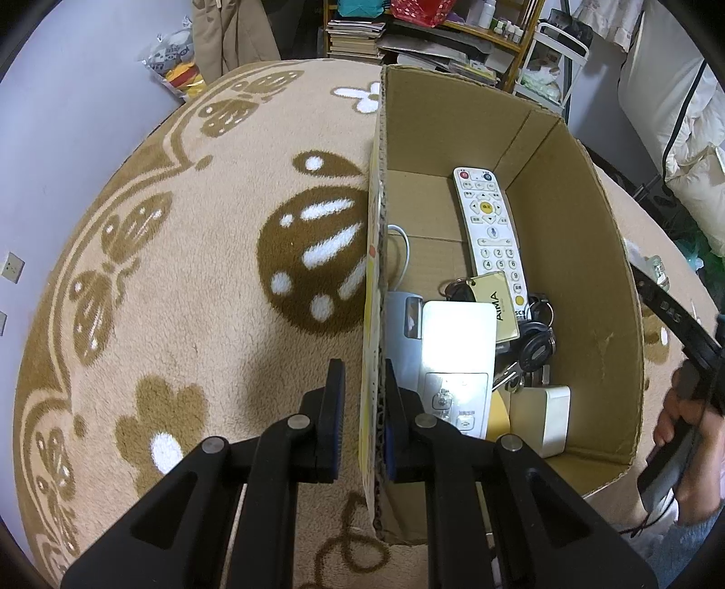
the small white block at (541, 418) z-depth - 138 millimeters.
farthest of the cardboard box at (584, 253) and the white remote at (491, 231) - The white remote.
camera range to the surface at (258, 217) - 215 millimeters.
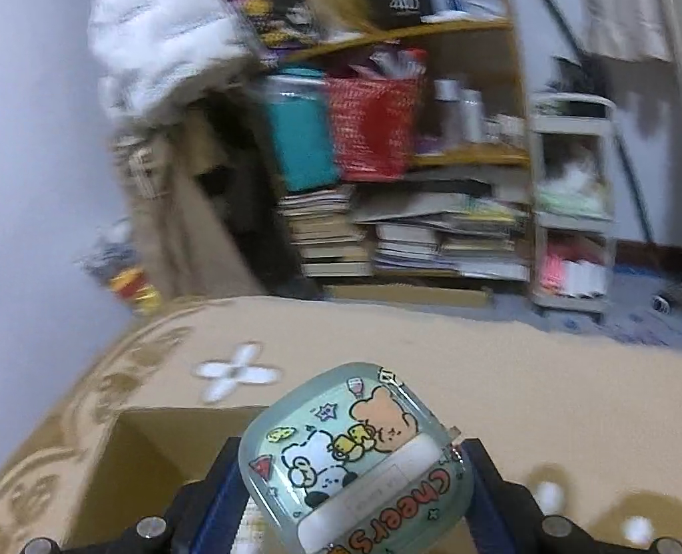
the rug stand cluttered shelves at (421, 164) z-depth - 962 millimeters.
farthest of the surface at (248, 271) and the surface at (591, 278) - The surface at (248, 271).
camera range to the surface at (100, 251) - 1125 millimeters.
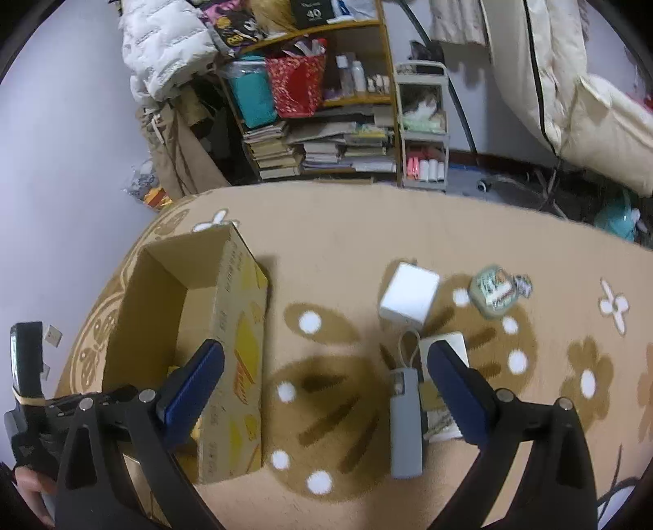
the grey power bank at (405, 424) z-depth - 185 millimeters.
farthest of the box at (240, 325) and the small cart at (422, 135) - The small cart.
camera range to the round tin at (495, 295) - 227 millimeters.
